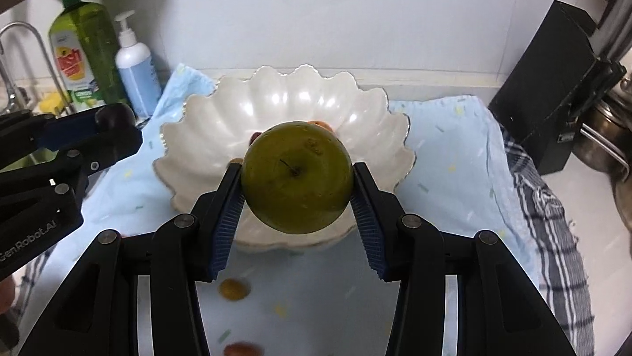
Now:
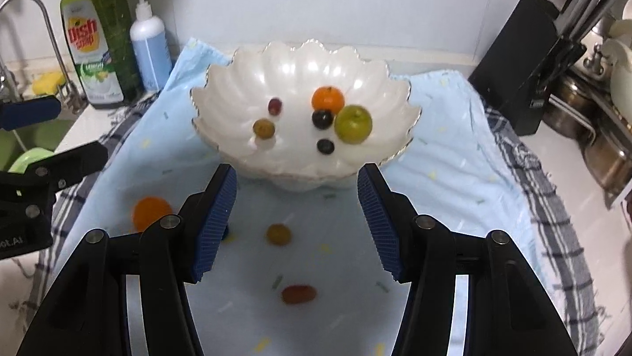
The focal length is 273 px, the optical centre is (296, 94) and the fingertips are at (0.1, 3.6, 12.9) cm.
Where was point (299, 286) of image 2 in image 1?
[244, 346]
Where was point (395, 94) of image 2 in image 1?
[392, 131]
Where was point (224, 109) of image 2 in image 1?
[200, 145]
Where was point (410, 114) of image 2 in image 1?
[405, 159]
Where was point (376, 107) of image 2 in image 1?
[372, 145]
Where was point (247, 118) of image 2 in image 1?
[225, 155]
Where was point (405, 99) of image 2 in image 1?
[402, 138]
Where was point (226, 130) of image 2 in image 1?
[198, 169]
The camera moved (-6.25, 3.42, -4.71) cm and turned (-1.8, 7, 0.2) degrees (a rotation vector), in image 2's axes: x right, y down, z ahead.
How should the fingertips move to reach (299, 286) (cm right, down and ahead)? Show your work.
Match in image 1: (244, 346)
Lens distortion: too large to triangulate
Depth by eye ~ 19.2 cm
Right of the camera ~ 0.2 cm
Down from the camera ~ 16.4 cm
From the fingertips = (right, down, depth) - fingertips = (0.2, 16.4, 19.2) - (0.1, 3.6, 12.9) = (0.1, 12.8, 6.3) cm
If I closed now, would that point be between the fingertips? no
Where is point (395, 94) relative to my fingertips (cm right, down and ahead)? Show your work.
Match in image 1: (392, 131)
Lens distortion: small
With the camera's turn undone = (392, 131) rotated by (1.8, -7, -0.2) degrees = (356, 121)
Disparity in x = 356 - 395 = -39 px
Pixels from centre = 356 - 296 = 60 px
Depth = (focal length * move right - pixels from centre * move ahead) / disparity = (273 * (-6.25) - 60 * (-4.71)) / (-39) = (-1706.25 - (-282.6)) / (-39) = -1423.65 / (-39) = 36.5 cm
Right of the camera ~ 13.8 cm
Down from the camera ~ 0.0 cm
From the fingertips = (right, down, depth) - fingertips = (13.8, 0.0, 36.5) - (0.1, 3.6, 12.9) = (13.7, -3.6, 23.6) cm
If I closed now, would that point be between the fingertips? no
